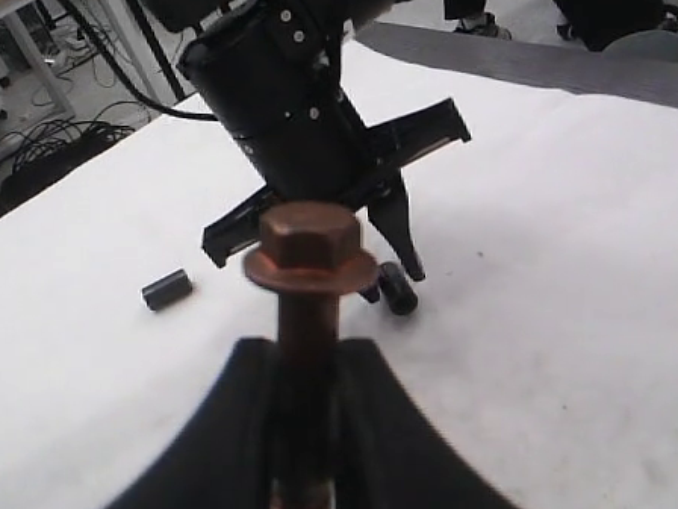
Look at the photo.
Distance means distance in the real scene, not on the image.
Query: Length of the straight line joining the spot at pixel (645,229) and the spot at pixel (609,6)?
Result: Approx. 145.8 centimeters
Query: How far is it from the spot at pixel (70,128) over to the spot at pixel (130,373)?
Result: Approx. 239.1 centimeters
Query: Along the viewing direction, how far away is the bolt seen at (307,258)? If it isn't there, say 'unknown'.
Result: Approx. 10.7 centimeters
